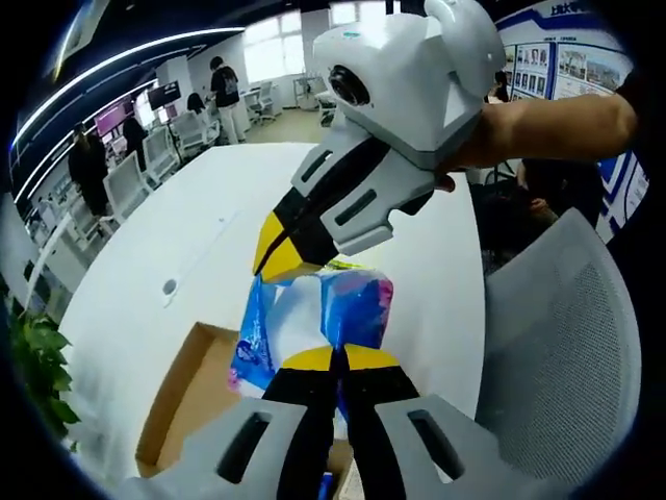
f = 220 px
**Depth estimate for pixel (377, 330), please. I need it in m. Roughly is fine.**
Roughly 0.13 meters.

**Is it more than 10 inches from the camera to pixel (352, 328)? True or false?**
false

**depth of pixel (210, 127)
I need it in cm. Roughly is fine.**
244 centimeters, roughly.

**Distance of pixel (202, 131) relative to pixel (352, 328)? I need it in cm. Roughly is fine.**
Around 336 centimeters.

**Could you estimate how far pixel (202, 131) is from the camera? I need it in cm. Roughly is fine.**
Pixel (202, 131) sits about 231 centimeters away.

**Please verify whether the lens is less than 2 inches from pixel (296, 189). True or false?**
false

